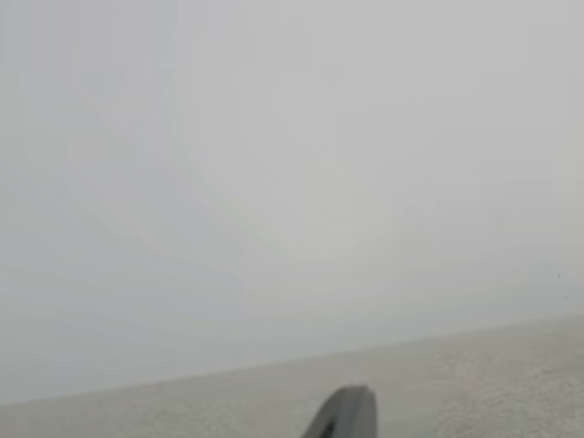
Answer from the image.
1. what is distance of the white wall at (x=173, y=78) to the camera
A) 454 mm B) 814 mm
A
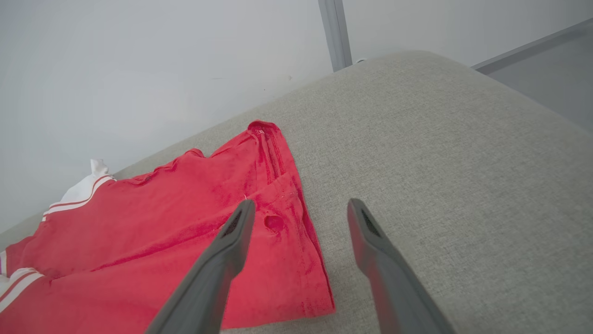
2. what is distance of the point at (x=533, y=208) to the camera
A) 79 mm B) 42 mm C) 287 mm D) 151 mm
D
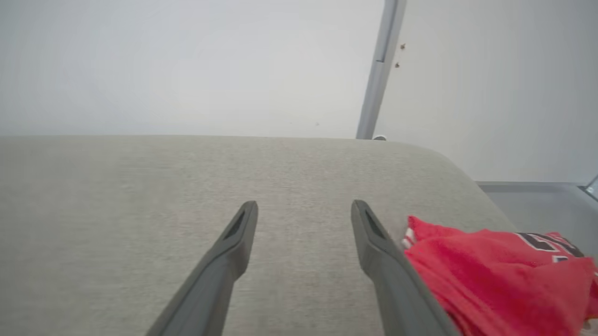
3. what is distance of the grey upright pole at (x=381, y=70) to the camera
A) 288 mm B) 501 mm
B
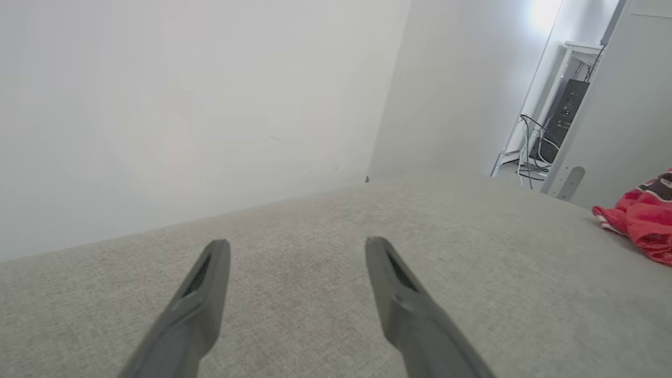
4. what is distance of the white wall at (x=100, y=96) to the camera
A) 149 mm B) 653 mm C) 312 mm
C
